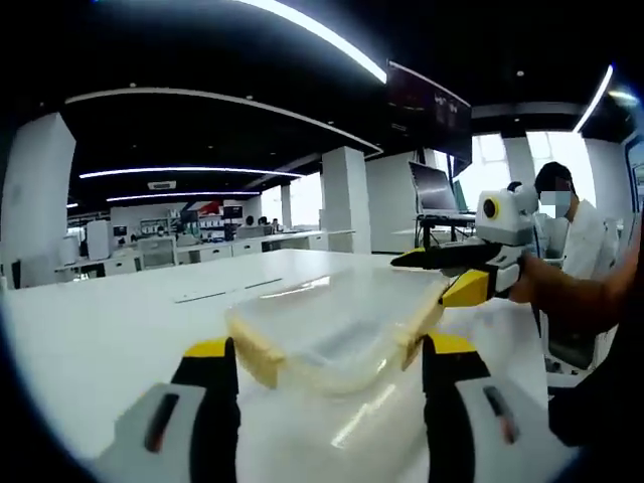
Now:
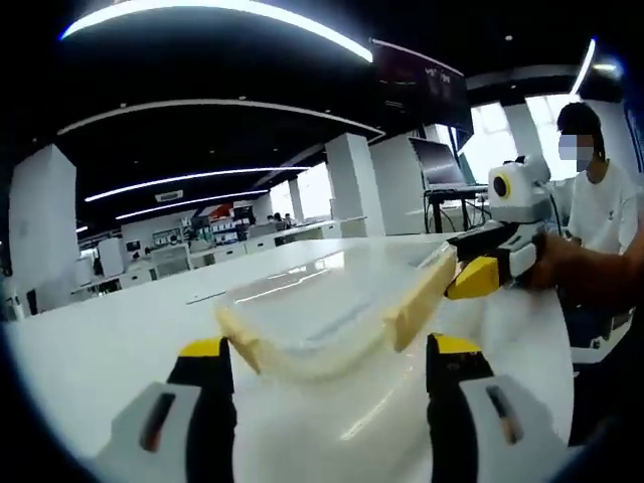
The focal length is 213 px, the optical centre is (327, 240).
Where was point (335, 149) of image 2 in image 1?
[331, 161]
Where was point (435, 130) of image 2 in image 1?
[433, 156]
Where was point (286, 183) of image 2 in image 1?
[278, 188]
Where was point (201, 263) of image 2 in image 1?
[187, 258]
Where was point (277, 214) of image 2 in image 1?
[263, 218]
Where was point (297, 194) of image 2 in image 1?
[288, 201]
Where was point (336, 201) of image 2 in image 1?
[326, 212]
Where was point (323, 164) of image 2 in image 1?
[317, 174]
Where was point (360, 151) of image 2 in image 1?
[356, 166]
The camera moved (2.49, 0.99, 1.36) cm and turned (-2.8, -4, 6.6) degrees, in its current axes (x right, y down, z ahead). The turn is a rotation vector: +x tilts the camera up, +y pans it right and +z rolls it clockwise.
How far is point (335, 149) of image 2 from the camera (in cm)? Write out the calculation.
In image 1: (331, 161)
Lens distortion: too large to triangulate
Depth: about 448.8 cm
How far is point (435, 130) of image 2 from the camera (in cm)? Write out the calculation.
In image 1: (433, 156)
Lens distortion: too large to triangulate
Depth: about 392.2 cm
